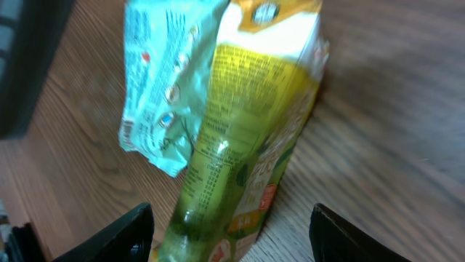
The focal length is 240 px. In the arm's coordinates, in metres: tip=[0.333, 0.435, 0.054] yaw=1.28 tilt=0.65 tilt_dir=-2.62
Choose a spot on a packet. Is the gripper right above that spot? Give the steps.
Packet: pixel (170, 26)
Where the gripper would land: (244, 207)
Gap right in the picture ≈ -0.061 m
Gap up in the picture ≈ 0.101 m
Picture right, in the arm's axes = (cos(yaw), sin(yaw)) = (cos(1.28), sin(1.28)) = (0.287, 0.958)
Picture up, in the arm's axes = (-sin(yaw), cos(yaw)) = (-0.958, 0.287)
Move = gap right · picture right + gap up · picture up = -0.061 · (0.287, 0.958) + 0.101 · (-0.958, 0.287) = (-0.114, -0.029) m
Target = tip + move = (0.333, 0.435) + (-0.114, -0.029) = (0.219, 0.406) m
Distance to move = √((-0.114)² + (-0.029)²) = 0.118 m
Lined up (within 0.02 m)? 0.118 ≥ 0.02, so no
